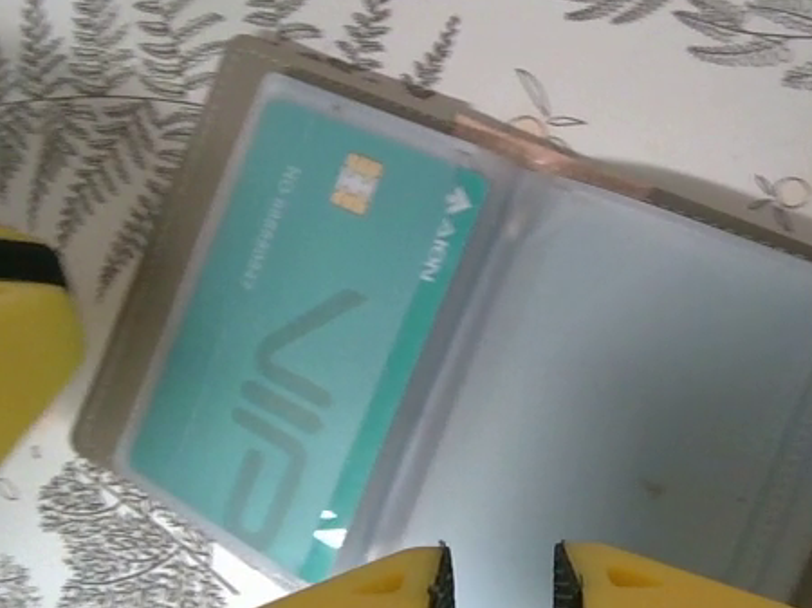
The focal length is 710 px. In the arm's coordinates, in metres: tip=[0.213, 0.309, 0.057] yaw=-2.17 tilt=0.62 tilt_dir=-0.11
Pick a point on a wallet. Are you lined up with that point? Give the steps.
Wallet: at (408, 327)
Spot straight below the gripper: (563, 524)
Gap right in the image: about -0.028 m
Gap up in the image: about 0.036 m
Image right, in the arm's axes = (cos(yaw), sin(yaw)) = (cos(-2.17), sin(-2.17)) = (-0.564, -0.826)
Image up, in the arm's axes = (-sin(yaw), cos(yaw)) = (0.826, -0.564)
Move = gap right * image right + gap up * image up = -0.028 * (-0.564, -0.826) + 0.036 * (0.826, -0.564) = (0.046, 0.003) m
Goal = tip + move = (0.213, 0.309) + (0.046, 0.003) = (0.259, 0.312) m
Length of the move = sqrt(0.046^2 + 0.003^2) = 0.046 m
Lined up (within 0.02 m)? 0.046 >= 0.02, so no
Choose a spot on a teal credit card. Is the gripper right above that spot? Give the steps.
Teal credit card: at (329, 267)
Spot straight below the gripper: (563, 524)
Gap right in the image: about -0.045 m
Gap up in the image: about 0.049 m
Image right, in the arm's axes = (cos(yaw), sin(yaw)) = (cos(-2.17), sin(-2.17)) = (-0.564, -0.826)
Image up, in the arm's axes = (-sin(yaw), cos(yaw)) = (0.826, -0.564)
Move = gap right * image right + gap up * image up = -0.045 * (-0.564, -0.826) + 0.049 * (0.826, -0.564) = (0.066, 0.010) m
Goal = tip + move = (0.213, 0.309) + (0.066, 0.010) = (0.279, 0.319) m
Length of the move = sqrt(0.066^2 + 0.010^2) = 0.067 m
Lined up (within 0.02 m)? 0.067 >= 0.02, so no
